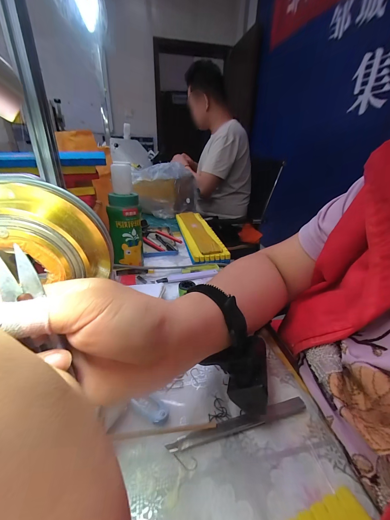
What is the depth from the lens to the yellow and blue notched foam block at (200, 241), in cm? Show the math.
Opposite edges: (193, 212), (212, 262)
Physical span across the view ~ 14.0 cm
Apparent span = sqrt((212 - 193)**2 + (262 - 212)**2) = 53 px
Focal length ~ 240 px
Depth = focal length * physical span / apparent span = 240 * 14.0 / 53 = 63.4 cm
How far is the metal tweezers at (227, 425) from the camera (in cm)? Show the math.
Opposite edges: (166, 449), (304, 403)
Physical span across the view ~ 13.2 cm
Apparent span = sqrt((304 - 166)**2 + (449 - 403)**2) = 145 px
Depth = focal length * physical span / apparent span = 240 * 13.2 / 145 = 21.8 cm
